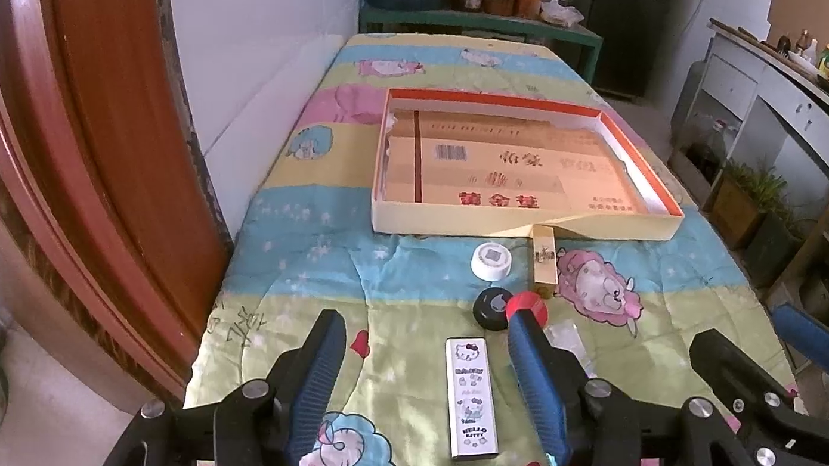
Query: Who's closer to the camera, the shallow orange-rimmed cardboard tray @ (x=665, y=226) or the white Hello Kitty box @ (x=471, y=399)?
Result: It looks like the white Hello Kitty box is nearer.
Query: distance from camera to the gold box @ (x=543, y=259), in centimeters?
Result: Its depth is about 26.5 cm.
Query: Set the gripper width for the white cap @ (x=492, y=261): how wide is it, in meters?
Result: Close to 0.030 m.
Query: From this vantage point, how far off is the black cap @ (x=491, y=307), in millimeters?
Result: About 237 mm from the camera.
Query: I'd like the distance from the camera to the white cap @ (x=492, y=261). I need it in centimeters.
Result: 26.6 cm, roughly.
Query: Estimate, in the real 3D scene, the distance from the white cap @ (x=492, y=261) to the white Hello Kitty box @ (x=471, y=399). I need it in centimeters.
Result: Around 10.7 cm.
